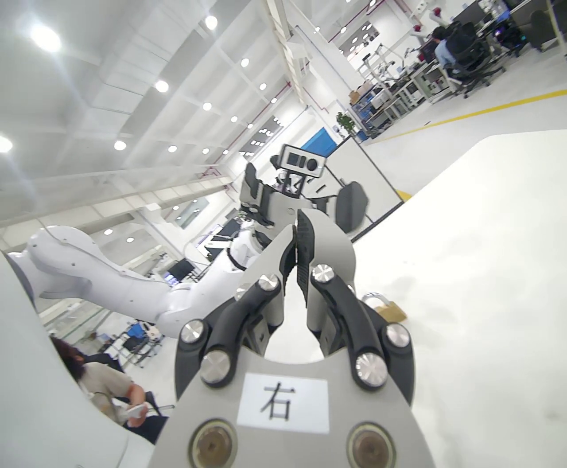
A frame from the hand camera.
is the surface at (278, 292) closer than 4.9 cm to the camera
no
is the surface at (257, 137) closer than 300 cm to the camera
no
is the surface at (238, 83) closer than 740 cm to the camera
yes
